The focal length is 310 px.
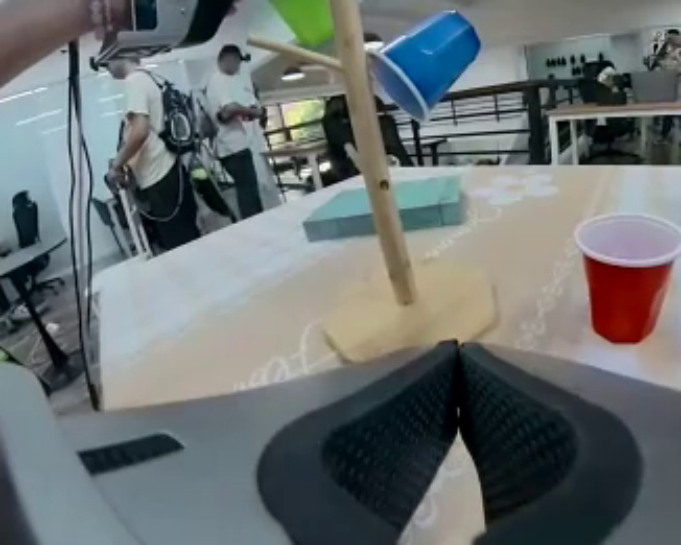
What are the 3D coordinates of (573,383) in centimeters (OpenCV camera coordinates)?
(5.3, 3.1, 6.4)

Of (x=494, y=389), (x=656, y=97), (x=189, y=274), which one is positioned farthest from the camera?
(x=656, y=97)

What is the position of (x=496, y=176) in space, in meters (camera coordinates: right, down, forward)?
(0.329, -0.201, 0.601)

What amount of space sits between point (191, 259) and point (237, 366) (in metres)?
0.38

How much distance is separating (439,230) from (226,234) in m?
0.48

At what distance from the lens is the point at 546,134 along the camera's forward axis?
2198 mm

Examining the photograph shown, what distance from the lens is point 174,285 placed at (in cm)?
52.9

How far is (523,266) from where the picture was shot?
29.8 cm

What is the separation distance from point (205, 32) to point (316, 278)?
0.981 ft

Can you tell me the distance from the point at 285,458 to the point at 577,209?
0.47 metres

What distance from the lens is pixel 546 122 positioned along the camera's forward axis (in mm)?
2139

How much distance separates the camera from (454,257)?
36.0cm

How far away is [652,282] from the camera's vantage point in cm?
13.3

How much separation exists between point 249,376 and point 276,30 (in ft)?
17.11

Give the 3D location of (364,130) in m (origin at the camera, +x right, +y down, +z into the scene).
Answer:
(0.013, -0.104, 0.223)

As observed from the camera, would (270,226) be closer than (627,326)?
No

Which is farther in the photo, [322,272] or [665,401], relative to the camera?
[322,272]

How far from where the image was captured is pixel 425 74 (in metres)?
0.19

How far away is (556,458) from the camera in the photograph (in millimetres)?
56

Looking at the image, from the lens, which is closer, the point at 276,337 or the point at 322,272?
the point at 276,337

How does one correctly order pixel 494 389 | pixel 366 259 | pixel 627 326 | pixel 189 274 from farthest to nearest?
1. pixel 189 274
2. pixel 366 259
3. pixel 627 326
4. pixel 494 389

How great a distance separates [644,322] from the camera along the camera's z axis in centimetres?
15.3

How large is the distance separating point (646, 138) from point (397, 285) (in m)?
4.04
